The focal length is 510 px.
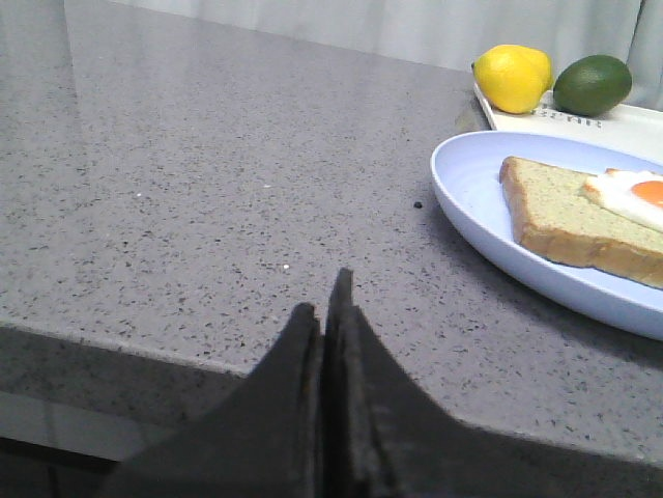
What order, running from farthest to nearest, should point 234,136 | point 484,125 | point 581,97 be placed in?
point 581,97 → point 484,125 → point 234,136

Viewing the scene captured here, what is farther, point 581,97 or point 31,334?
point 581,97

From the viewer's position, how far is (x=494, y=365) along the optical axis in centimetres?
20.8

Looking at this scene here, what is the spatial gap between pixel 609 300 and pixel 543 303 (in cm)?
4.2

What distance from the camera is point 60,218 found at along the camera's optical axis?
25.2 centimetres

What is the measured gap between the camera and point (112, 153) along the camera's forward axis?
0.324 metres

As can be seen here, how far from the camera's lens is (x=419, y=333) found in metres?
0.218

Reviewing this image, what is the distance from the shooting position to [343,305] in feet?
0.377

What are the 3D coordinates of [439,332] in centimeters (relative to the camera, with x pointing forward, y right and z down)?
(22.1, 4.7, 4.6)

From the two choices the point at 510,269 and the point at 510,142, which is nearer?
the point at 510,269

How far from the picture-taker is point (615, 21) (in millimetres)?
669

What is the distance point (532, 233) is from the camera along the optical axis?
0.272m

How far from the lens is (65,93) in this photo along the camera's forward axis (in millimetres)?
402

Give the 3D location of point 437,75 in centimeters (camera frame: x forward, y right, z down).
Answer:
(67.9, 14.0, -20.0)

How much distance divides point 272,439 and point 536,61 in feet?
1.898

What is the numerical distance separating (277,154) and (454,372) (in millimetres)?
216

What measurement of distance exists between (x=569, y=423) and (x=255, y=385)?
0.153 metres

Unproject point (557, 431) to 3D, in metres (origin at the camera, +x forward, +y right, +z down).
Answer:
(0.184, 0.081, 0.074)

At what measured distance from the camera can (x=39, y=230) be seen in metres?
0.240

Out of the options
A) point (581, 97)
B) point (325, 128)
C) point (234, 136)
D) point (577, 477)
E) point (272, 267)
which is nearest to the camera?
point (577, 477)

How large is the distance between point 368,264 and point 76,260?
0.135 m

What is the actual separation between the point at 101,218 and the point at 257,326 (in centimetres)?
10.9

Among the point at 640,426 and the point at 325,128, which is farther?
the point at 325,128
